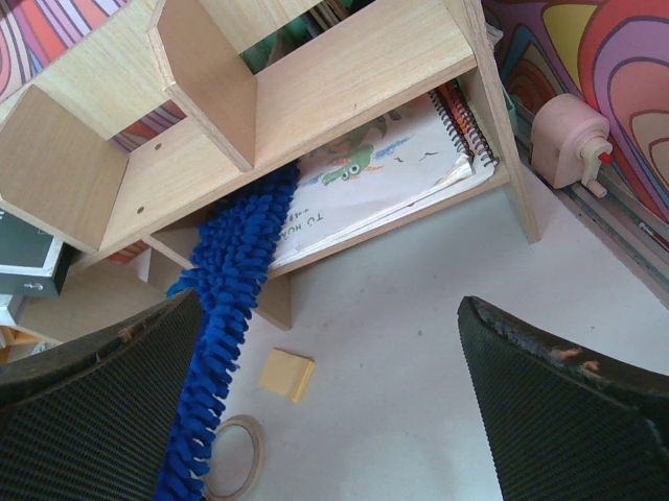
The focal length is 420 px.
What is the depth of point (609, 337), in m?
0.371
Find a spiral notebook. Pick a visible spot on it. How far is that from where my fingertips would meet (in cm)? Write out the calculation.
Where the fingertips would meet: at (329, 303), depth ~ 14.9 cm
Spiral notebook: at (414, 157), depth ~ 40.4 cm
Forward = object depth - fingertip depth = 40.4 - 14.9 = 25.5 cm
Right of the fingertips ~ 8.1 cm
Down from the fingertips ~ -11.3 cm
Distance = sqrt(forward**2 + right**2 + down**2) = sqrt(25.5**2 + 8.1**2 + (-11.3)**2) = 29.0 cm
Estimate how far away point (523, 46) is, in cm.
50.5
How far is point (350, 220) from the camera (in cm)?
40.8
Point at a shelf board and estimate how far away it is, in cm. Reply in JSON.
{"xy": [393, 51], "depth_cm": 32.0}
